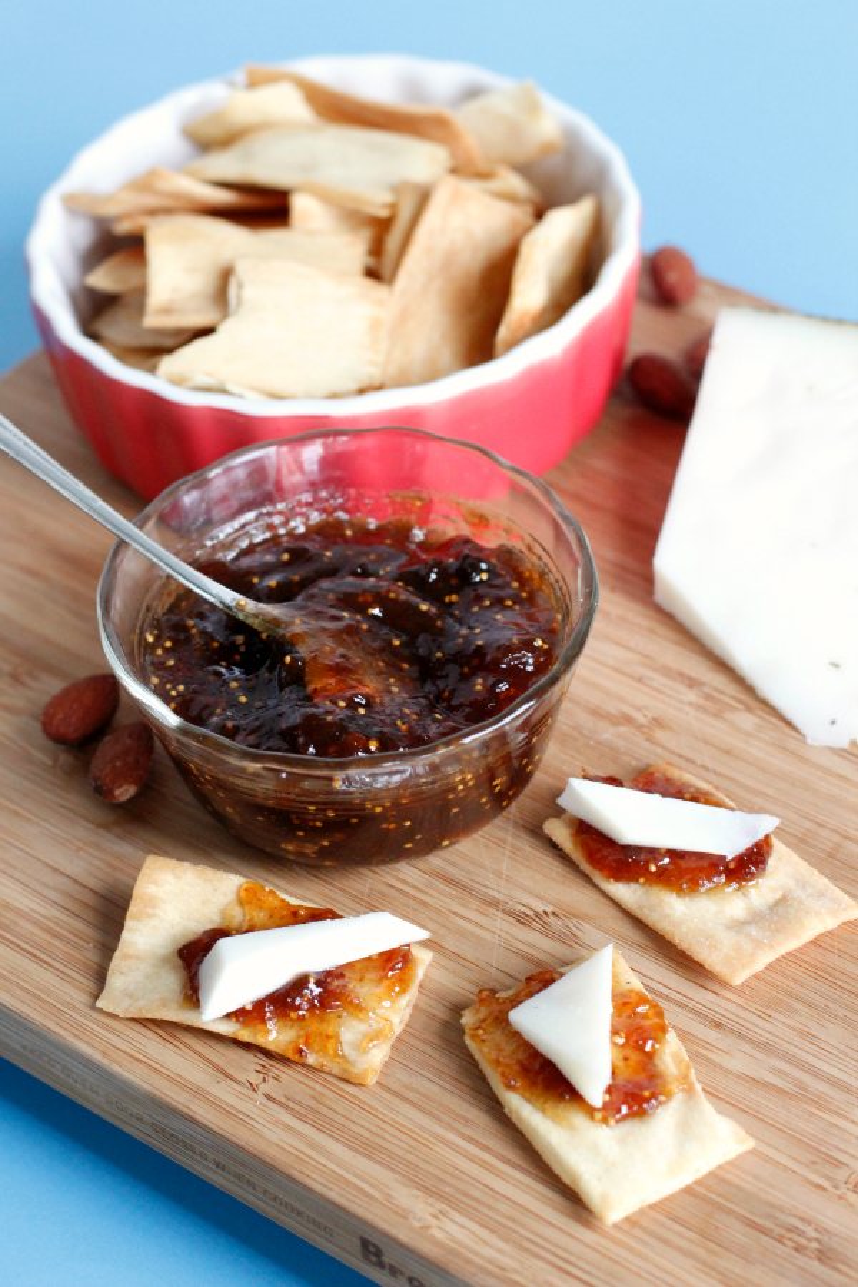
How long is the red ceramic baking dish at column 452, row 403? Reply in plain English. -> I'd say 6.0 inches.
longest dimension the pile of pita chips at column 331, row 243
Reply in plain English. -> around 5.2 inches
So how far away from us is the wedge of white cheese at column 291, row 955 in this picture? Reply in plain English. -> Estimated at 13.8 inches.
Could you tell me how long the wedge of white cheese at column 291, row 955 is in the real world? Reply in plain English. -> Around 1.8 inches, longest side.
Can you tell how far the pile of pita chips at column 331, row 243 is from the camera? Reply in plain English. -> It's about 18.3 inches away.
